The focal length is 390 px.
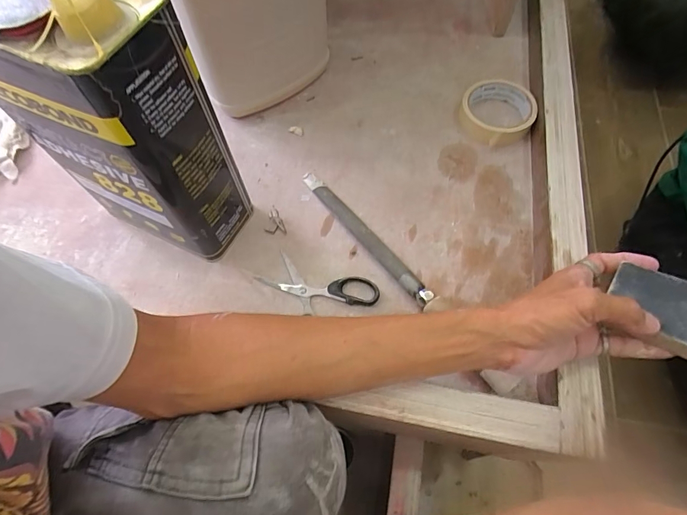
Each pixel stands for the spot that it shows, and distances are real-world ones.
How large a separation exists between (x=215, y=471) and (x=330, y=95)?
1.591 feet

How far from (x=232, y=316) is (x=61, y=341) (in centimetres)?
11.4

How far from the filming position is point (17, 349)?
19.7 cm

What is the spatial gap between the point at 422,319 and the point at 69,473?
0.935ft

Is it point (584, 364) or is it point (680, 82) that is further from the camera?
point (680, 82)

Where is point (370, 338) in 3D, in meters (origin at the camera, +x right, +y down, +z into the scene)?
(0.021, 0.062, 0.299)

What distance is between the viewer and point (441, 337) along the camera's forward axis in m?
0.30

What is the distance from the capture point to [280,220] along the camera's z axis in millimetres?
454

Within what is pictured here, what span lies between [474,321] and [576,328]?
0.07m

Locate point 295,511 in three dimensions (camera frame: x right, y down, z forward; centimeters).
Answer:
(-2.9, 15.5, 23.9)

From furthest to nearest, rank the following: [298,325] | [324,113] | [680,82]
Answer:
[680,82], [324,113], [298,325]

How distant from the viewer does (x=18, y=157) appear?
51.7 centimetres

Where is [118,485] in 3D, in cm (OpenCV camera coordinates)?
(-15.3, 15.5, 26.6)

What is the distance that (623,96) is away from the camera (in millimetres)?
1105

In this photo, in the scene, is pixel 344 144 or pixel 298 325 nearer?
pixel 298 325

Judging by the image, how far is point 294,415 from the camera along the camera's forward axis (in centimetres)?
27.7

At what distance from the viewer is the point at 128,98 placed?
25.0cm

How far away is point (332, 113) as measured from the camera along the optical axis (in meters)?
0.54

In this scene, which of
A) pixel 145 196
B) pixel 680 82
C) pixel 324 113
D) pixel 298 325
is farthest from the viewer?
pixel 680 82

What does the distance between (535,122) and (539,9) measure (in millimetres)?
248

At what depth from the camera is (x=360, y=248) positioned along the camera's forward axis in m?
0.44

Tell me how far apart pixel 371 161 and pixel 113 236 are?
32.1cm

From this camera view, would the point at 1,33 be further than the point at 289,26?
No
